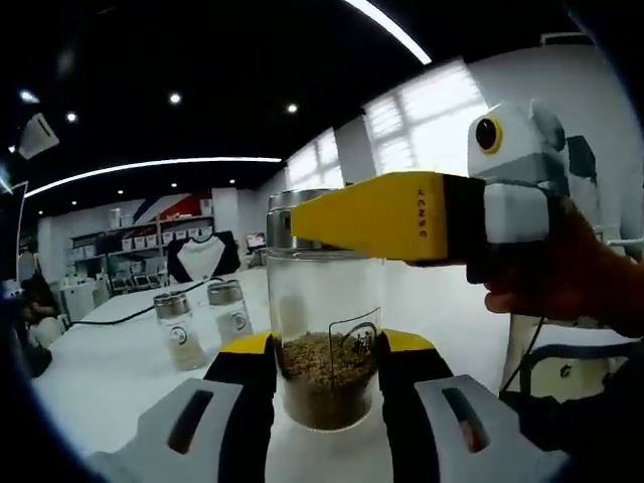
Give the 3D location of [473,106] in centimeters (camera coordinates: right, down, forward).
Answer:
(157.9, -145.4, 155.1)

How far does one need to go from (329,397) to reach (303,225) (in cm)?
7.7

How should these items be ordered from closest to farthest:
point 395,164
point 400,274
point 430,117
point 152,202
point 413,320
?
point 413,320
point 400,274
point 430,117
point 395,164
point 152,202

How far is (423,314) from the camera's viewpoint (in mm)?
252

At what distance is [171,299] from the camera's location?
17.6 cm

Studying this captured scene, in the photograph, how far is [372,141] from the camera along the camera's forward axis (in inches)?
105.30

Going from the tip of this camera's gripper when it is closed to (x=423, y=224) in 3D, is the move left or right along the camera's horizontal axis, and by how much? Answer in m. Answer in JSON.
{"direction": "right", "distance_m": 0.027}

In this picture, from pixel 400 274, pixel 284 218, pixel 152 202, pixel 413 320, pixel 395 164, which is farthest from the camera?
pixel 152 202

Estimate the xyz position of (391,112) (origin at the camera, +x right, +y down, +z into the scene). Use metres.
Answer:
(0.838, -1.682, 2.341)

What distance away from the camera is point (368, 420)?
0.101m

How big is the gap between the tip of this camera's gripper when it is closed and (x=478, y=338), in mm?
163

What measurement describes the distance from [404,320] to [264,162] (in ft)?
17.121

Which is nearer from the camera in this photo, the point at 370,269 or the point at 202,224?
the point at 370,269

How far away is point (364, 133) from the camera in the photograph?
271.3 centimetres

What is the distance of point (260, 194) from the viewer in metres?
5.418

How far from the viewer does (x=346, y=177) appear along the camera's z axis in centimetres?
311.3

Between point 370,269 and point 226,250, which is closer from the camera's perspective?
point 370,269

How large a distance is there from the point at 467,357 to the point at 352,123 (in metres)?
3.277

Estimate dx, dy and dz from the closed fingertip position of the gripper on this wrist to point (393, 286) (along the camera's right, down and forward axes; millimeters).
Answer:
(136, 44, 286)

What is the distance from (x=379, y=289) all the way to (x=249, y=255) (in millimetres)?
3242

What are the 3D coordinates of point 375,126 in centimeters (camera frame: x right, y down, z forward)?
(65.7, -157.1, 258.5)

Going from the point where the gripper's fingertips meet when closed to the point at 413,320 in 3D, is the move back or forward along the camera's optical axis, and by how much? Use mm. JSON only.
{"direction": "forward", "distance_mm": 117}

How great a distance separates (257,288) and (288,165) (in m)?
4.172

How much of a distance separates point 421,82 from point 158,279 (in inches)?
204.01

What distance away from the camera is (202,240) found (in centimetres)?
112.1

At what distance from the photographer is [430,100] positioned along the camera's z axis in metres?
1.916

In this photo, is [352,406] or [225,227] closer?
[352,406]
